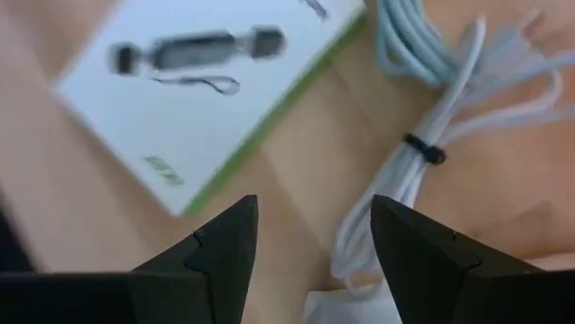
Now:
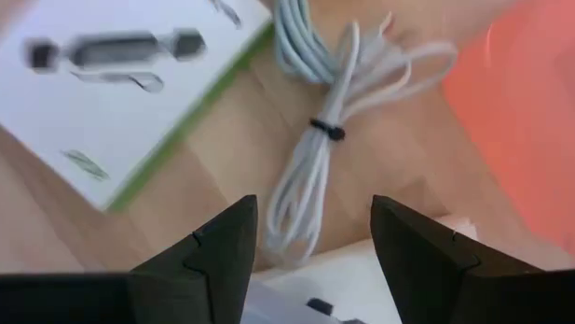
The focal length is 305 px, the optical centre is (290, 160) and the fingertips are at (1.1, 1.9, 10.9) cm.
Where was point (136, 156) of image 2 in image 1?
[211, 162]
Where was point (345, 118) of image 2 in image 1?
[451, 137]
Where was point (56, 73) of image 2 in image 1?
[138, 78]
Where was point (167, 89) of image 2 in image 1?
[243, 91]
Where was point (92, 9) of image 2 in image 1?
[172, 10]
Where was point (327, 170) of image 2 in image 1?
[415, 194]
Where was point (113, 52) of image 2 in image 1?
[191, 54]
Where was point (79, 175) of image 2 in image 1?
[156, 179]
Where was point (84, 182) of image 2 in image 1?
[160, 186]
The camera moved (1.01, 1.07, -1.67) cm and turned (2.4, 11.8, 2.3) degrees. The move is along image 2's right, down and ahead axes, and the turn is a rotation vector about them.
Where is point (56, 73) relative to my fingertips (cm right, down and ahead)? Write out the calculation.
Same point in image 1: (138, 78)
Lens distortion: small
Corrected for the turn = (138, 78) rotated by (-2.4, -11.8, -2.3) degrees = (48, 89)
Parallax in y = 89 - 73 = 16 px
Pixels from centre = 89 - 160 = -71 px
Depth = (focal length · move down - pixels from centre · move ahead) / parallax = (305 · 1.07 - (-71) · (-1.67)) / 16 = (326.35 - 118.57) / 16 = 207.78 / 16 = 13.0 cm
Right of the camera ≈ -10.2 cm
Down from the camera ≈ -3.8 cm
Offset = (right, down, depth) - fingertips = (-10.2, -3.8, 13.0) - (1.1, 1.9, 10.9) = (-11.3, -5.7, 2.1) cm
Between the fingers? no
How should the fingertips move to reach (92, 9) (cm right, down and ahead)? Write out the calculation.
Same point in image 1: (172, 10)
Lens distortion: small
Corrected for the turn = (172, 10) rotated by (-2.4, -11.8, -2.3) degrees = (89, 16)
Parallax in y = 16 - 9 = 7 px, too small to triangulate
Depth by eye ≈ 13.6 cm
Right of the camera ≈ -9.0 cm
Down from the camera ≈ -6.8 cm
Offset = (right, down, depth) - fingertips = (-9.0, -6.8, 13.6) - (1.1, 1.9, 10.9) = (-10.1, -8.7, 2.7) cm
Between the fingers? no
